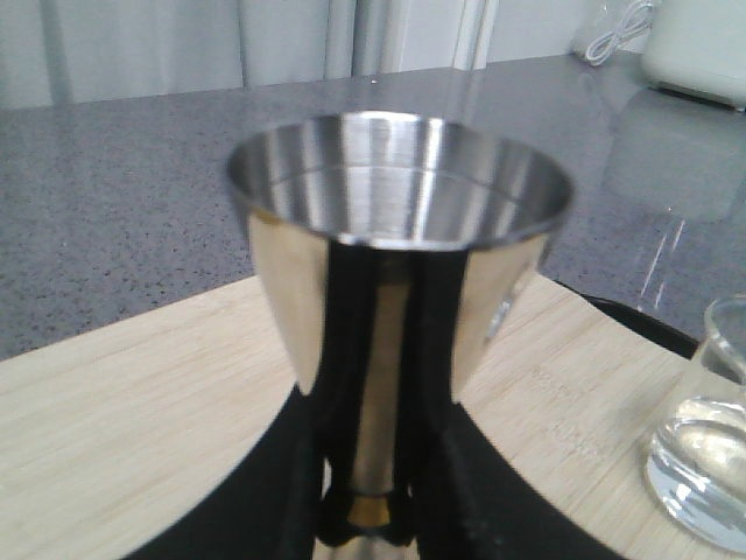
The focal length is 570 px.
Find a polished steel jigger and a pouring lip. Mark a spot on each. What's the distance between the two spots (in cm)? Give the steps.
Polished steel jigger: at (400, 228), depth ~ 9.8 cm
Pouring lip: at (553, 222), depth ~ 7.2 cm
Offset in the image plane ~ 1.8 cm
Depth offset = 9.8 - 7.2 = 2.6 cm
Distance = sqrt(offset in the image plane**2 + depth offset**2) = sqrt(1.8**2 + 2.6**2) = 3.2 cm
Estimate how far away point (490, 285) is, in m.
0.06
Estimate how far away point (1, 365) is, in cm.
19.9
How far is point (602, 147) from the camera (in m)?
0.58
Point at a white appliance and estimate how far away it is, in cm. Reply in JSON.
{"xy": [695, 47], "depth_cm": 80.7}
